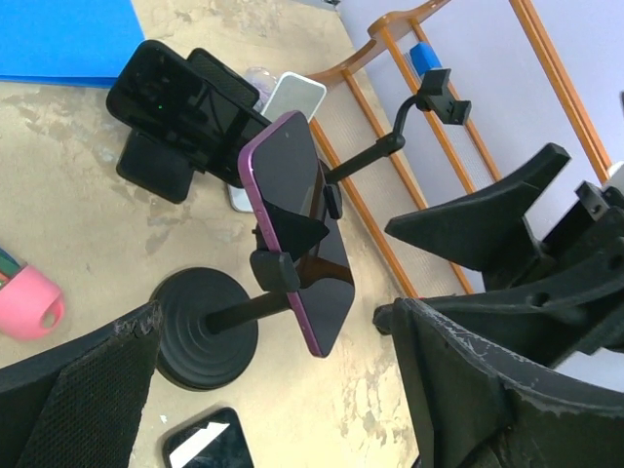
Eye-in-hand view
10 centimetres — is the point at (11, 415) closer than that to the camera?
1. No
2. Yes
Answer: 2
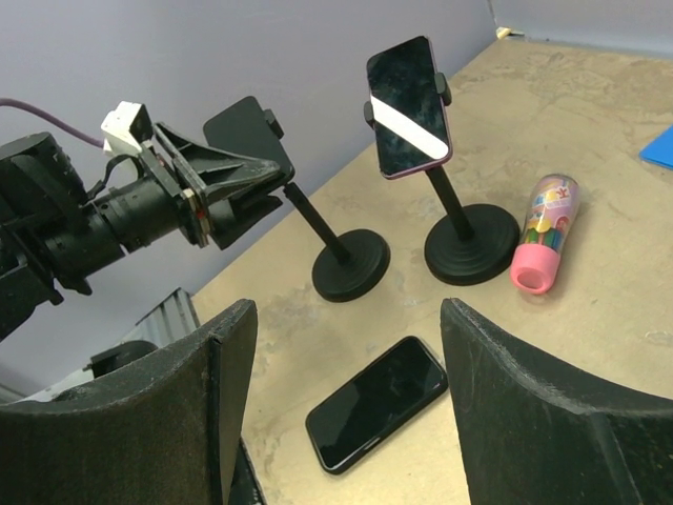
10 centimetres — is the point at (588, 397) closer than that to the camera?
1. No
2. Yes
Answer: 2
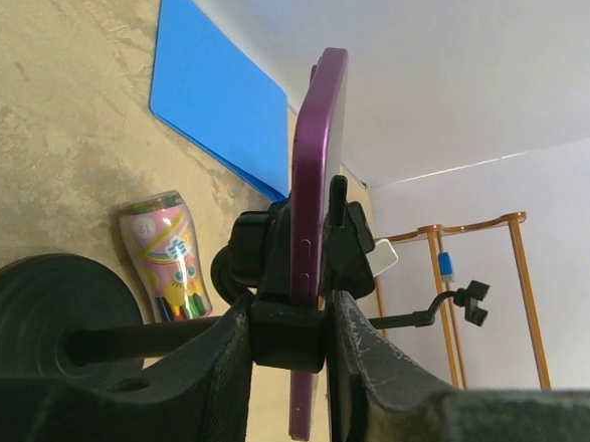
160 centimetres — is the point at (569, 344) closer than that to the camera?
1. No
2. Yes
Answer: 2
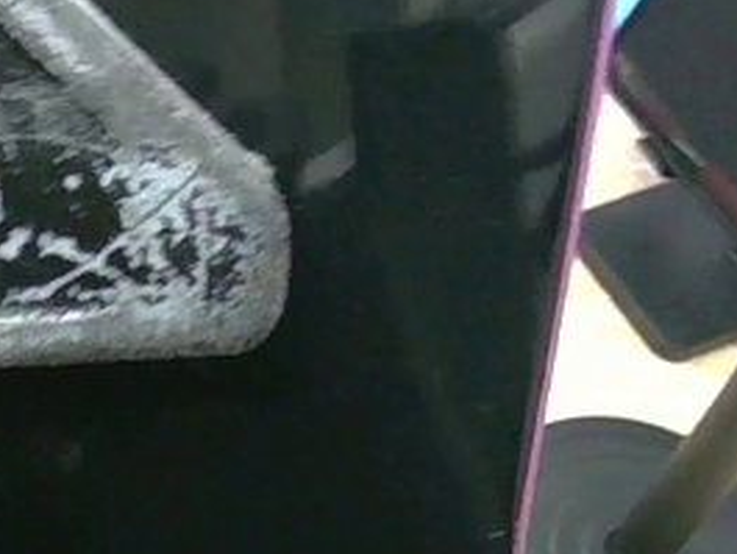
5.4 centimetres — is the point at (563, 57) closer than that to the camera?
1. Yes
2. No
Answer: 2
